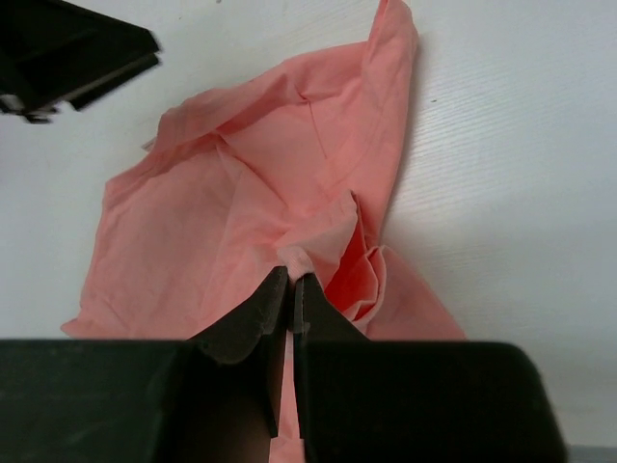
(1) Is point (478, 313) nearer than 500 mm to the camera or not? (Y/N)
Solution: Y
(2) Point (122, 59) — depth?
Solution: 244 mm
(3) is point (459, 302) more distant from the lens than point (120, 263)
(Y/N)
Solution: N
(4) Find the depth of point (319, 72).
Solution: 353 mm
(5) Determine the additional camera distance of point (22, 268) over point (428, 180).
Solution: 250 mm
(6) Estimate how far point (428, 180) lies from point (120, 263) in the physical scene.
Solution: 371 mm
